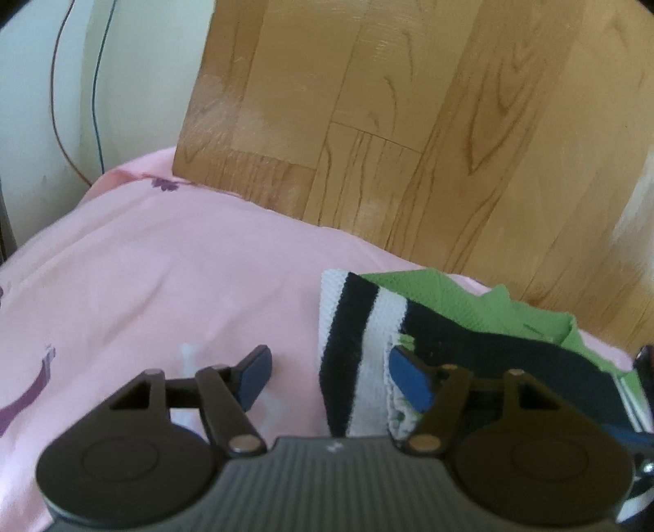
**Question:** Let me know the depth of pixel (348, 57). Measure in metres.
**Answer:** about 0.207 m

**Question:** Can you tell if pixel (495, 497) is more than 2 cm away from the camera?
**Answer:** yes

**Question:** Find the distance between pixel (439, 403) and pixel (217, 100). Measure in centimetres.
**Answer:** about 29.4 cm

